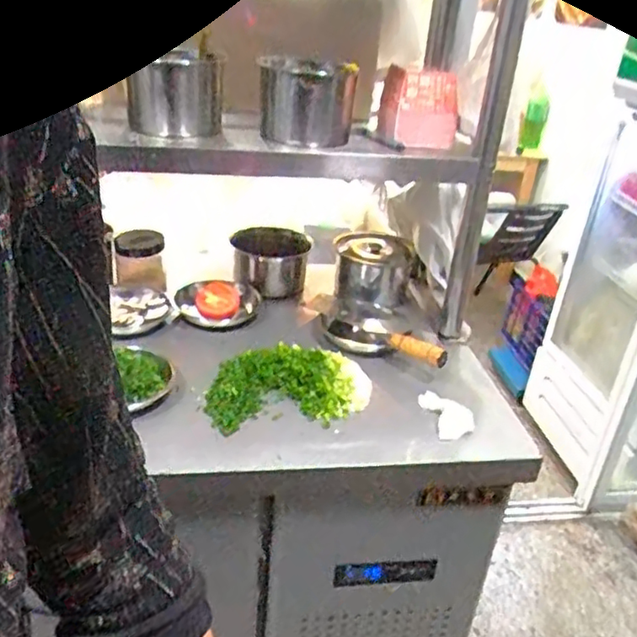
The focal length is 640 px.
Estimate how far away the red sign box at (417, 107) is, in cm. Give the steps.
Opposite edges: (417, 69), (417, 148)
True size ≈ 12.2 cm
Apparent size = 148 - 69 = 79 px
Distance from the camera = focal length * true size / apparent size = 640 * 12.2 / 79 = 98.8 cm
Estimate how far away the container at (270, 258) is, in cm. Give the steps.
Opposite edges: (231, 244), (312, 244)
True size ≈ 14.7 cm
Apparent size = 312 - 231 = 81 px
Distance from the camera = focal length * true size / apparent size = 640 * 14.7 / 81 = 116.1 cm
